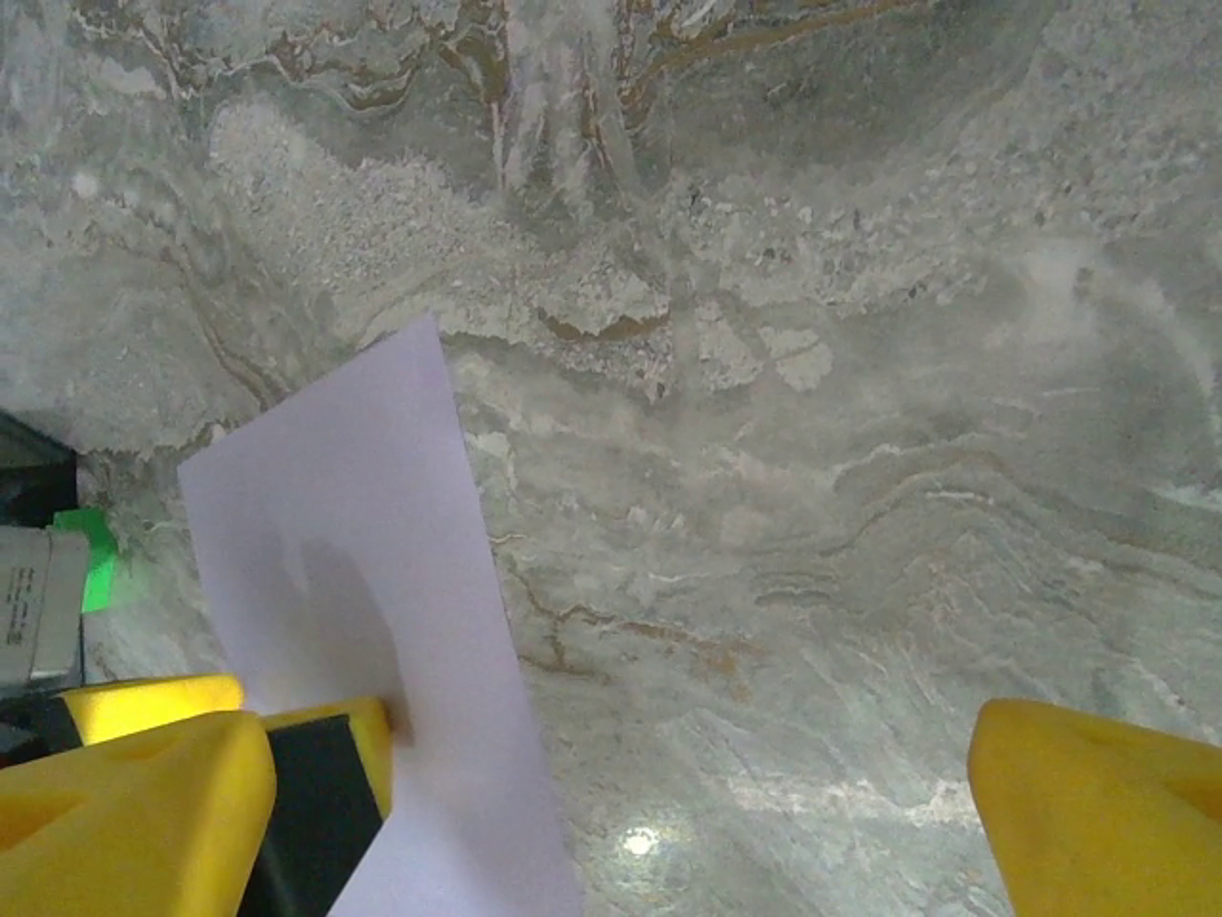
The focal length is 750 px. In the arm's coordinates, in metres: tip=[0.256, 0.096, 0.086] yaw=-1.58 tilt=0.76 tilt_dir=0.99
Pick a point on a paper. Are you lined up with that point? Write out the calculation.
Paper: at (337, 524)
Going straight down, the gripper lands at: (847, 613)
Gap right in the picture ~ -0.182 m
Gap up in the picture ~ 0.005 m
Picture right, in the arm's axes = (cos(yaw), sin(yaw)) = (cos(-1.58), sin(-1.58)) = (-0.009, -1.000)
Picture up, in the arm's axes = (-sin(yaw), cos(yaw)) = (1.000, -0.009)
Move = gap right * picture right + gap up * picture up = -0.182 * (-0.009, -1.000) + 0.005 * (1.000, -0.009) = (0.007, 0.182) m
Target = tip + move = (0.256, 0.096) + (0.007, 0.182) = (0.263, 0.278) m
Length of the move = sqrt(0.007**2 + 0.182**2) = 0.182 m
Lined up (within 0.02 m)? 0.182 >= 0.02, so no
